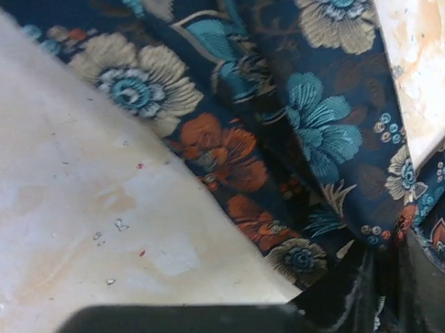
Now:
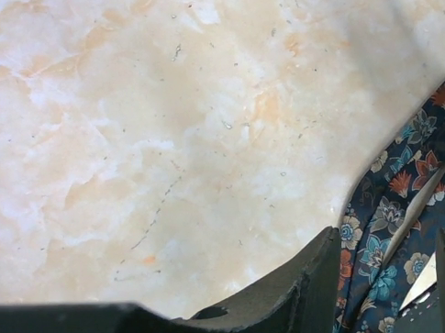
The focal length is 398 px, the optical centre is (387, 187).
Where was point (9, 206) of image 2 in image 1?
out of view
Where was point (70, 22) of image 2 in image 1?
out of view
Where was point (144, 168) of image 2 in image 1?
out of view
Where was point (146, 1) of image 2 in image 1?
[48, 270]
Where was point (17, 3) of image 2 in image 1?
out of view
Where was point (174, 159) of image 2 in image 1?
out of view
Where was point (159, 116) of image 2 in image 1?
out of view
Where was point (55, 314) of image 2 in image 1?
on the gripper
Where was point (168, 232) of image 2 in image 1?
out of view
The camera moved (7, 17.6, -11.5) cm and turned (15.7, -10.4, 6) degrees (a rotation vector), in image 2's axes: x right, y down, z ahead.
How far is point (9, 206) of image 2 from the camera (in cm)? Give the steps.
Match in image 1: out of view, so can't triangulate
Estimated depth ≈ 20.4 cm
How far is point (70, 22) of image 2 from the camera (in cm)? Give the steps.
Match in image 1: out of view, so can't triangulate
Estimated depth ≈ 21.6 cm
